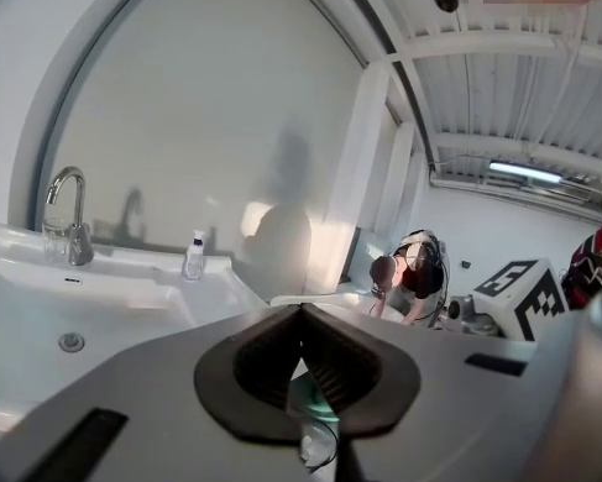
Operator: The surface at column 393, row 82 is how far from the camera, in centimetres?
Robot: 129.2
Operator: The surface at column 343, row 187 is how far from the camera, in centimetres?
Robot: 129.9
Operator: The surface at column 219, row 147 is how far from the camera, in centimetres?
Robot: 68.2
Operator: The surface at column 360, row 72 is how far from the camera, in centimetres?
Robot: 117.8
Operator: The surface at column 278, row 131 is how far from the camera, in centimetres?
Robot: 85.8
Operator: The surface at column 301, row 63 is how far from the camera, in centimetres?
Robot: 79.5
